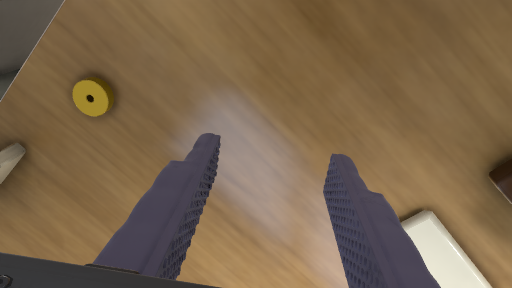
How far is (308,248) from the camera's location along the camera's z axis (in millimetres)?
336

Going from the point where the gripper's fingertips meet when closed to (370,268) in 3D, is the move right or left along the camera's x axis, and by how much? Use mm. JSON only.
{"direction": "right", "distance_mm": 26}

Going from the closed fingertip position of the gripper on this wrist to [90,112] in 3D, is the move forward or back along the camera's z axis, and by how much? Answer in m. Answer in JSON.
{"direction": "forward", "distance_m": 0.093}

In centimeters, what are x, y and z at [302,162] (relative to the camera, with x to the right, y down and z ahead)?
(3.7, 1.5, 30.2)

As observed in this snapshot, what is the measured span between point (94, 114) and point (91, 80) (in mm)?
28

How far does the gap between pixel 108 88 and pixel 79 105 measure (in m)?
0.028

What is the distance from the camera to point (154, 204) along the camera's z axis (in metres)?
0.123

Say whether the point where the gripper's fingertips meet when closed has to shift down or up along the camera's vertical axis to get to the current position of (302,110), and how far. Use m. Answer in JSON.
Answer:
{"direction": "up", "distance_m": 0.036}

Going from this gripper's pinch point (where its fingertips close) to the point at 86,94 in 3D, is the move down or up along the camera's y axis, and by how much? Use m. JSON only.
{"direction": "up", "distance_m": 0.050}

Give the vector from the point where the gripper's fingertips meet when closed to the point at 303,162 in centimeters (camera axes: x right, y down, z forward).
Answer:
(2.9, 0.4, 9.4)

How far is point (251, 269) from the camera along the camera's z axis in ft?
1.169

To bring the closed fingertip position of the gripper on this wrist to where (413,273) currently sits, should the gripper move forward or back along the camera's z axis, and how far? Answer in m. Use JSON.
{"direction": "back", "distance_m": 0.099}

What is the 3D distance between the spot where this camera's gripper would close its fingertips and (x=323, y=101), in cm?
9.2

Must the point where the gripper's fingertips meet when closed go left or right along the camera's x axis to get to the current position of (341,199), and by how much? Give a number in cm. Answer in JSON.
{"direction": "right", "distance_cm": 2.9}

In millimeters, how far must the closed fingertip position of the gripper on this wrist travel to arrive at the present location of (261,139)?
92

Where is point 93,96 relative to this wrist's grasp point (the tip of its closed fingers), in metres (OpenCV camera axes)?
(-0.136, -0.048, 0.086)

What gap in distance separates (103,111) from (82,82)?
2.6 centimetres

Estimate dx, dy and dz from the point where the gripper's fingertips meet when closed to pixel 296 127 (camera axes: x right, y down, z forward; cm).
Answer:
(2.2, -2.4, 8.2)

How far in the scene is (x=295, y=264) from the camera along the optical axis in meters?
0.346

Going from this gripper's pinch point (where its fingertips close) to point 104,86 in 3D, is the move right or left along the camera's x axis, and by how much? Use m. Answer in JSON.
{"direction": "left", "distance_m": 0.127}
